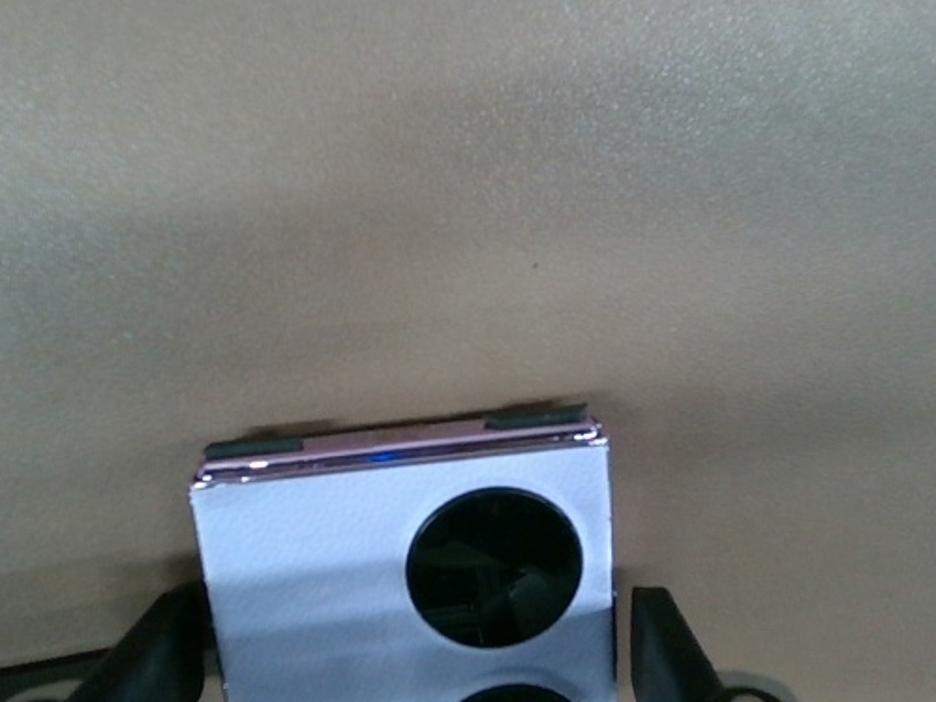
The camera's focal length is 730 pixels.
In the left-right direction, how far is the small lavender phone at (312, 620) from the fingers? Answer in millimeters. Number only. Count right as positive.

-17

